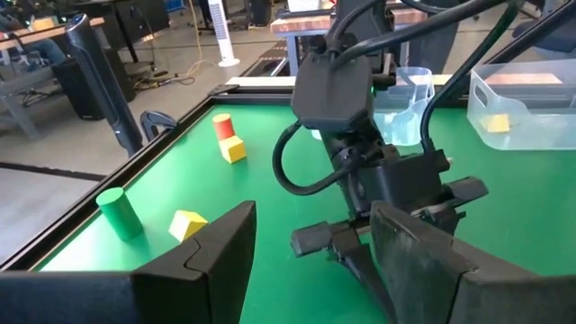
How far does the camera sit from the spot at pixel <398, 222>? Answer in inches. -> About 3.4 in.
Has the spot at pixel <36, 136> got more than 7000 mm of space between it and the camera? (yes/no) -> no
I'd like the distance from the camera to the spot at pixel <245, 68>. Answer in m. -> Maybe 3.703 m.
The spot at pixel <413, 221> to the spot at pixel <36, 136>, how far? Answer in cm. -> approx 372.7 cm
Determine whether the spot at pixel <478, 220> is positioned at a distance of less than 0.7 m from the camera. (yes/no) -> yes
